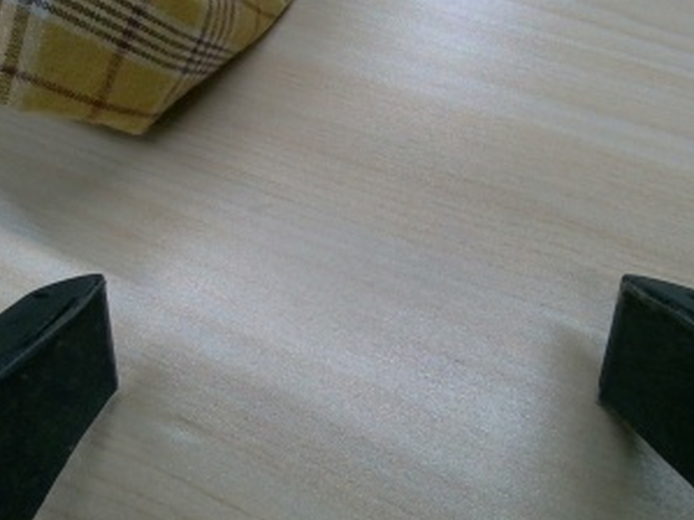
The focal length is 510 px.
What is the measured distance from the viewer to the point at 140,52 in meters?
0.094

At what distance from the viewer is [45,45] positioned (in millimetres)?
82

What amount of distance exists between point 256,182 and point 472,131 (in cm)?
5.6

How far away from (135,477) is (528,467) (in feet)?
0.239

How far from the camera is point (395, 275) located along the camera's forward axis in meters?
0.112

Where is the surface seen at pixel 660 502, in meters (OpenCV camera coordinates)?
(0.055, 0.043, 0.093)

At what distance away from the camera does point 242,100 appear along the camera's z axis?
132 mm

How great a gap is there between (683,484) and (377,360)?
5.5cm

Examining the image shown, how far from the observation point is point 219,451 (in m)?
0.093

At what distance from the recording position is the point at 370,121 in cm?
13.0

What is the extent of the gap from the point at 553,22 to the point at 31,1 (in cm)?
13.5

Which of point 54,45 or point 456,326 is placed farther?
point 456,326

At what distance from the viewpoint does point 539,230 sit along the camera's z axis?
0.119m

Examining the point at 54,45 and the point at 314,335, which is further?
the point at 314,335

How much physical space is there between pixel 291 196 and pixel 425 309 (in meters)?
0.041

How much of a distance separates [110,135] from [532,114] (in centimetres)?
10.9

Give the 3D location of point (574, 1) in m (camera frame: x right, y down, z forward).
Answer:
(0.067, -0.077, 0.154)

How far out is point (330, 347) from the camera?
0.104 metres

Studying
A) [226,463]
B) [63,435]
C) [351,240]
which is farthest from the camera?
[351,240]

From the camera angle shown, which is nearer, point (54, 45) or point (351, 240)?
point (54, 45)

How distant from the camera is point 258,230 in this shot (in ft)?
0.375

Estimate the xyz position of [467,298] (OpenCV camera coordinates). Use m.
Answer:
(0.026, 0.008, 0.110)

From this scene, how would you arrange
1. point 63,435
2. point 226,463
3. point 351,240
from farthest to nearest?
1. point 351,240
2. point 226,463
3. point 63,435
